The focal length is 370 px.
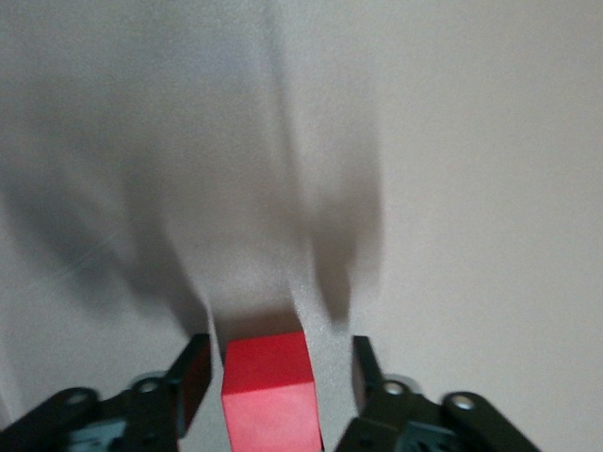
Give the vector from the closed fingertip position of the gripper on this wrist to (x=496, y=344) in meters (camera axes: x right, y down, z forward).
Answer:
(0.104, -0.006, 0.013)

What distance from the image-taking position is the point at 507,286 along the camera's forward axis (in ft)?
0.553

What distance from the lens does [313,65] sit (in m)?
0.132

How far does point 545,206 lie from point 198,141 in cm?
14.8

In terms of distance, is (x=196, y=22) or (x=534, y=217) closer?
(x=196, y=22)

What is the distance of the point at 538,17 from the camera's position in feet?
0.439

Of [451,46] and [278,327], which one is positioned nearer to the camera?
[451,46]

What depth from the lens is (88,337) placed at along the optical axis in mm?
155

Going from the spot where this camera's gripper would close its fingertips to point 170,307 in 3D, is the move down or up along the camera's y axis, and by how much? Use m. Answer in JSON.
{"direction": "up", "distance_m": 0.029}

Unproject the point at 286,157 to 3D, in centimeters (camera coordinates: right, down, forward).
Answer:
(-0.7, -2.8, 14.1)

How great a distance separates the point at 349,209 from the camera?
150 mm

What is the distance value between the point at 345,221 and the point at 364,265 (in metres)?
0.022

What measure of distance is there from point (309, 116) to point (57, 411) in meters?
0.123

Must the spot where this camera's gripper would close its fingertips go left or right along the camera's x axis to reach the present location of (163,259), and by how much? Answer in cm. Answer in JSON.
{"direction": "left", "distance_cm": 4.7}

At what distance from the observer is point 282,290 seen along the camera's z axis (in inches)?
6.21

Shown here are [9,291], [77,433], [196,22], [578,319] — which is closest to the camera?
[77,433]

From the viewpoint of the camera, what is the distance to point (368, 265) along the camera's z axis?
15.8cm

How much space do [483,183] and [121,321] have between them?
16.4 cm

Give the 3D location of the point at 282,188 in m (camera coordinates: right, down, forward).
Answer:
(-0.009, -0.016, 0.144)

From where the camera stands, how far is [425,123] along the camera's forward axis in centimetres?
14.2

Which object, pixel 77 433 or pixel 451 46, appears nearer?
pixel 77 433

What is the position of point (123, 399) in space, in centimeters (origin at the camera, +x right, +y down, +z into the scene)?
(-5.7, 5.4, 11.5)

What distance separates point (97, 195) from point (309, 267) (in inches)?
3.45

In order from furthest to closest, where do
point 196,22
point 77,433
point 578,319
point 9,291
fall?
1. point 578,319
2. point 9,291
3. point 196,22
4. point 77,433

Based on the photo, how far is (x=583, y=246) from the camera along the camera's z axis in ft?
0.544

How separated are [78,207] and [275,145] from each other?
0.259 ft

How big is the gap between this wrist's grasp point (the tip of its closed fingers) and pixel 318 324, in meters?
0.026
